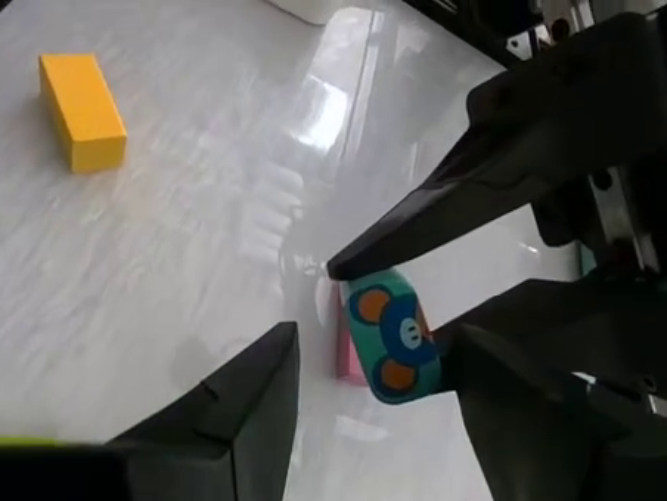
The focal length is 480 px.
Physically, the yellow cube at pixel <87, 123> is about 2.6 inches in length.
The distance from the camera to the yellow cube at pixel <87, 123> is 10.2 inches.
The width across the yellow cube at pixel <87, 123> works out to 1.3 inches.
